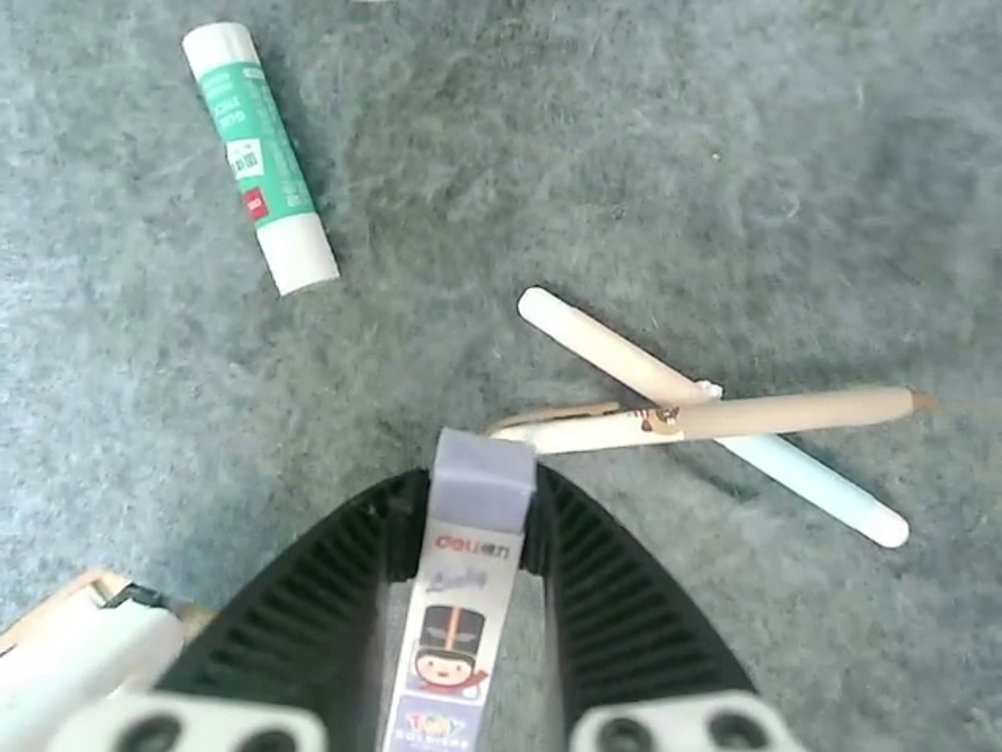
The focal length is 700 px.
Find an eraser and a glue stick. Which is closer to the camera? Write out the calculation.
Eraser: at (462, 596), depth: about 12.7 cm
Glue stick: at (259, 157), depth: about 21.4 cm
Depths: 12.7 < 21.4
Answer: eraser
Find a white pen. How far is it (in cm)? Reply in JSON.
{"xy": [611, 350], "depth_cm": 22.1}
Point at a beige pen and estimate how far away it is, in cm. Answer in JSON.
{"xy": [783, 414], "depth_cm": 21.8}
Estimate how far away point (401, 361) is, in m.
0.237
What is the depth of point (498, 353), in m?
0.232
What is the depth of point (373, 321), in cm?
23.6
